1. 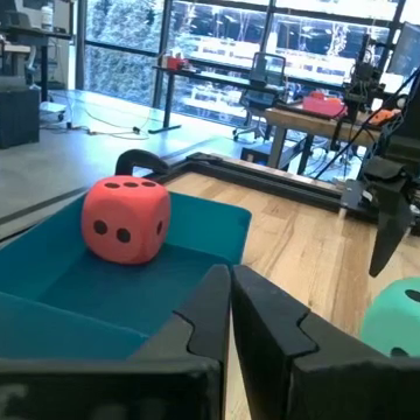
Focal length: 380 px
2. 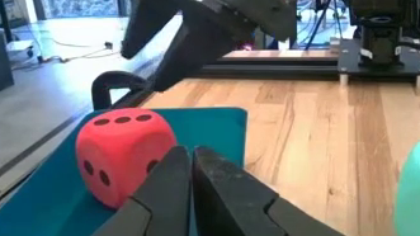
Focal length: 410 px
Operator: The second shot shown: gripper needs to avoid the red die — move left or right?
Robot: right
